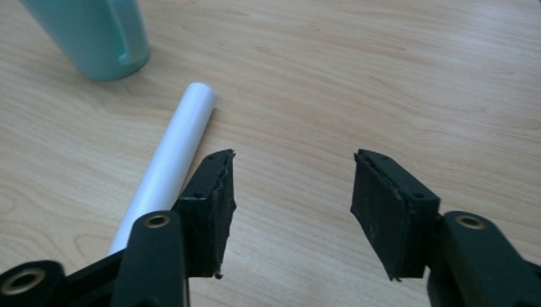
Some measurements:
- Tell me the distance from the viewpoint to the stick at (171, 158).
a) 4 inches
b) 14 inches
c) 7 inches
- c) 7 inches
- how far away is the spot at pixel (294, 30) from the camera in this shot
a) 42 inches
b) 28 inches
c) 12 inches
d) 18 inches
- c) 12 inches
- depth from camera for the mug at (96, 31)
a) 8 inches
b) 15 inches
- a) 8 inches
- Tell me the distance between the stick at (171, 158) and the spot at pixel (471, 216).
a) 6 inches
b) 13 inches
c) 25 inches
- a) 6 inches
- The spot at pixel (162, 66) or the spot at pixel (431, 163): which one is farther away from the camera?
a) the spot at pixel (431, 163)
b) the spot at pixel (162, 66)
- b) the spot at pixel (162, 66)
- what depth is the spot at pixel (484, 23) at
a) 26 inches
b) 3 inches
c) 6 inches
d) 12 inches
- d) 12 inches
- What's the depth of the spot at pixel (309, 105) in this frame?
a) 9 inches
b) 19 inches
- a) 9 inches
